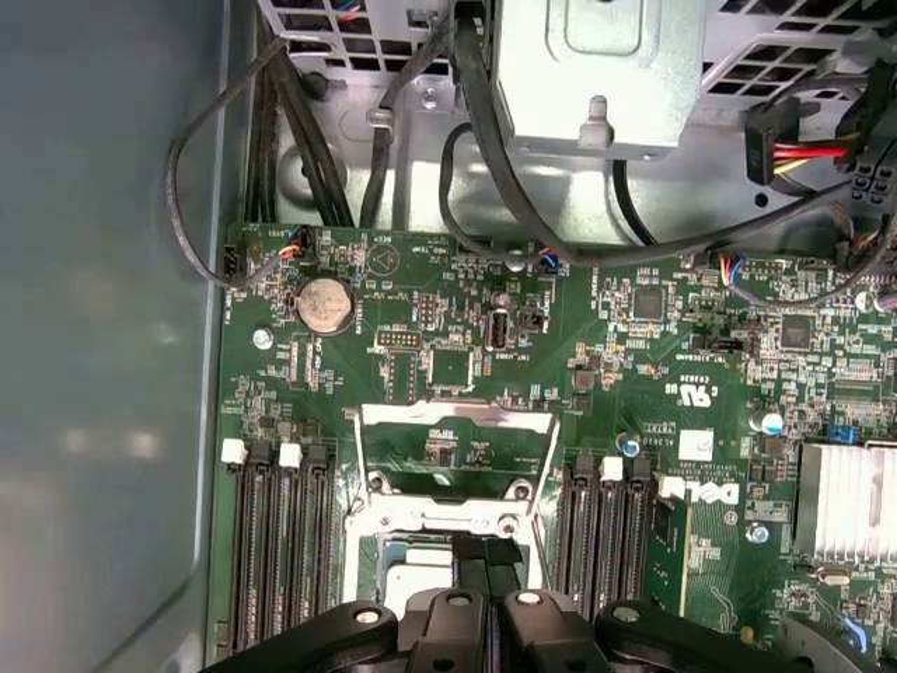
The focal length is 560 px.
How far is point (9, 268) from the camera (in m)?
0.111
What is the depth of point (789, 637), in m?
0.185
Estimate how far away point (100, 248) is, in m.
0.140
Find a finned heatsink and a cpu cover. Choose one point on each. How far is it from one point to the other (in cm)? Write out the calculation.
Finned heatsink: at (848, 497), depth ~ 19.9 cm
Cpu cover: at (452, 412), depth ~ 21.0 cm
Gap across the image ~ 14.7 cm
Depth gap = 21.0 - 19.9 = 1.1 cm
Total distance = sqrt(gap across the image**2 + depth gap**2) = sqrt(14.7**2 + 1.1**2) = 14.7 cm
